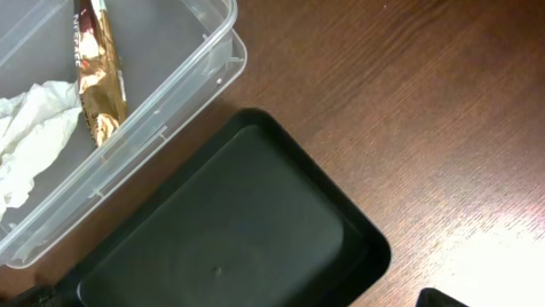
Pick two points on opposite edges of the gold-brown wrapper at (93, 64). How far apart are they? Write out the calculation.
Real span ≈ 3.8 cm
Opposite edges: (77, 67), (117, 60)
Apparent span = √((117 - 77)² + (67 - 60)²) = 41 px
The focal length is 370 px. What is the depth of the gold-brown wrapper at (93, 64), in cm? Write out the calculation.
Distance from the camera = focal length × real span / apparent span = 370 × 3.8 / 41 = 34.3 cm
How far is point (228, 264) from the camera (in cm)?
36.1
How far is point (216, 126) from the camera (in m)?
0.37
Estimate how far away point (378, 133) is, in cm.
35.3
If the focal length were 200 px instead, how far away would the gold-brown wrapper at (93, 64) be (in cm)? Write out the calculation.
Distance from the camera = focal length × real span / apparent span = 200 × 3.8 / 41 = 18.5 cm
